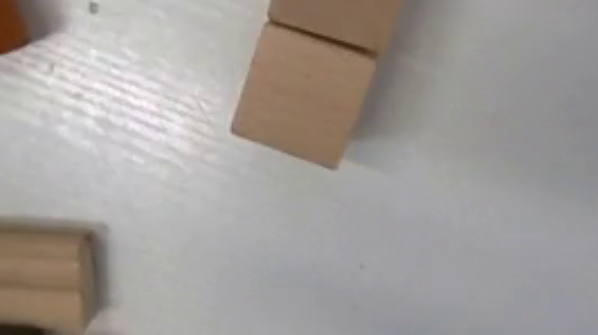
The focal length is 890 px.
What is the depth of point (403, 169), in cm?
25.1
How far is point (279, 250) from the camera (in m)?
0.27
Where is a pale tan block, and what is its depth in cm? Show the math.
Pixel: (302, 100)
Edges: (284, 152), (322, 39)
Size in the image = √((322 − 284)² + (152 − 39)²) = 119 px
Real size ≈ 3.0 cm
Distance from the camera = focal length × real size ÷ size in the image = 890 × 3.0 ÷ 119 = 22.4 cm
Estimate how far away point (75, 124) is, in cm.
26.9
